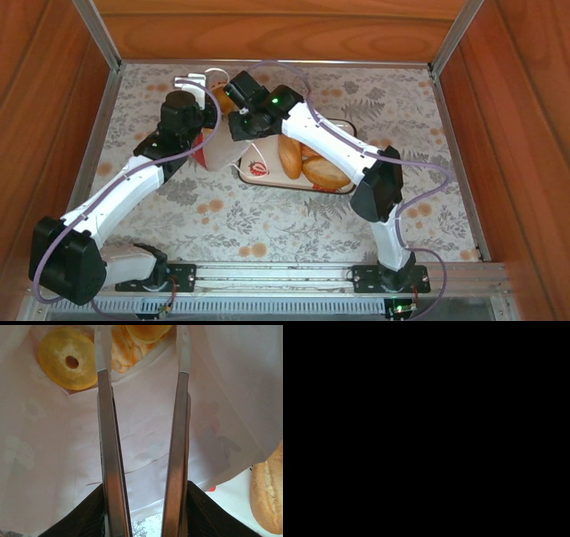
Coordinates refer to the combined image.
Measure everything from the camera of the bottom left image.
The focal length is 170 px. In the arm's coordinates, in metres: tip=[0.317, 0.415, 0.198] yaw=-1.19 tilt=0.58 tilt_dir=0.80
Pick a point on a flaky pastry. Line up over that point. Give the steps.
Flaky pastry: pixel (123, 352)
Where the gripper would land: (145, 490)
Error right in the picture ~ -0.059 m
Error up in the picture ~ 0.149 m
Picture right, in the arm's axes = (cos(yaw), sin(yaw)) = (cos(-1.19), sin(-1.19)) = (0.372, -0.928)
Picture up, in the arm's axes = (-sin(yaw), cos(yaw)) = (0.928, 0.372)
Move = error right * picture right + error up * picture up = -0.059 * (0.372, -0.928) + 0.149 * (0.928, 0.372) = (0.116, 0.110) m
Goal = tip + move = (0.317, 0.415) + (0.116, 0.110) = (0.433, 0.525) m
Distance to move = sqrt(0.116**2 + 0.110**2) = 0.160 m
Lined up already (within 0.02 m)? 0.160 >= 0.02, so no
